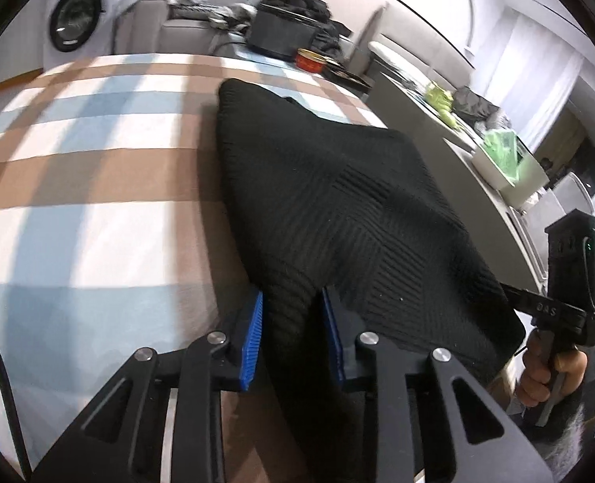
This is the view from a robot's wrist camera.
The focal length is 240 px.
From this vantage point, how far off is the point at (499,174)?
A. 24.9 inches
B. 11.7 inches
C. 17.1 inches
C. 17.1 inches
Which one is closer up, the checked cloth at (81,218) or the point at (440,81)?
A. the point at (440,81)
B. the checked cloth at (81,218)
B. the checked cloth at (81,218)
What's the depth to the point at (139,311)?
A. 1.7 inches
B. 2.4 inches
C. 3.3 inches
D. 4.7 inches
D. 4.7 inches
